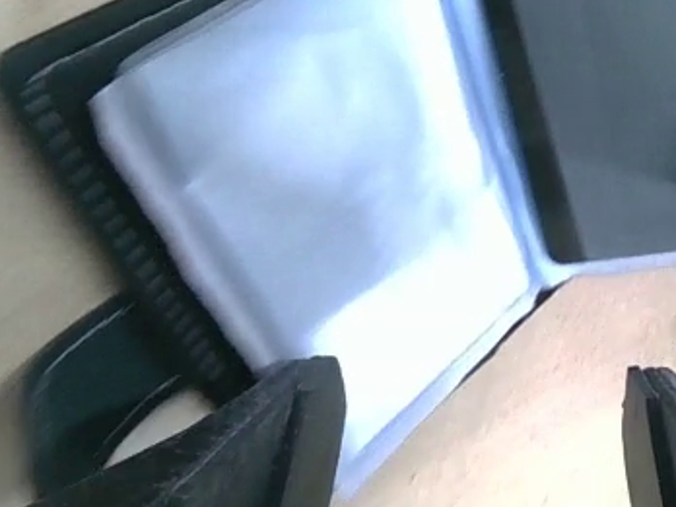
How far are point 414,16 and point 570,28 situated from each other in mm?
31

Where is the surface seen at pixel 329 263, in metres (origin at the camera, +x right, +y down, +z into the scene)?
(-0.001, 0.002, 0.154)

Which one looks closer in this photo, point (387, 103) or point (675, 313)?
point (387, 103)

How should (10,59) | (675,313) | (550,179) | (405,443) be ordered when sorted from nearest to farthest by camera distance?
1. (10,59)
2. (550,179)
3. (405,443)
4. (675,313)

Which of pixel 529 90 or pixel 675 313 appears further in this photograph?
pixel 675 313

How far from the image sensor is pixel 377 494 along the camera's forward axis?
0.19m

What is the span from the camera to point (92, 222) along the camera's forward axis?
13.7 cm

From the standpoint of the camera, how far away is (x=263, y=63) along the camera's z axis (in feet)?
0.45

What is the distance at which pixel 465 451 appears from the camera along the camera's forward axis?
0.675ft

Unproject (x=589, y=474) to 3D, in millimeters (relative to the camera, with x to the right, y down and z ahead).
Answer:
(75, 66, 240)

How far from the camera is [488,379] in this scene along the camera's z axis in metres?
0.20

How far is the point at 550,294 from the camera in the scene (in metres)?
0.20

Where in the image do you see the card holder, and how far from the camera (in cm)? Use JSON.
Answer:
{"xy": [290, 158], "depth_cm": 14.4}

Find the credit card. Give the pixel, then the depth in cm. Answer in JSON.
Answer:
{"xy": [634, 41], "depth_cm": 15.2}

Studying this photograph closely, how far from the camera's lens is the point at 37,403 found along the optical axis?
5.67 inches

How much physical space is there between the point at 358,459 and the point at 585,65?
0.299ft

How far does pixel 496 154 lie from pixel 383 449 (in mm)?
65

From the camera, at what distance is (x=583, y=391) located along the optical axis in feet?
0.74

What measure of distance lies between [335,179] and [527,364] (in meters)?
0.09
